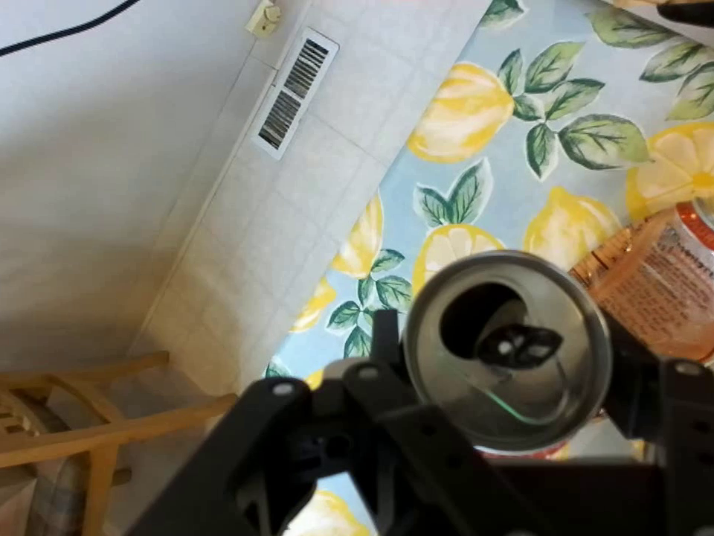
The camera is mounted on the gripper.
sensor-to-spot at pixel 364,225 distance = 404 mm
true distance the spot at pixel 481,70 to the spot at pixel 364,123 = 965 mm
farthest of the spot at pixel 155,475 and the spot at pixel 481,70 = The spot at pixel 155,475
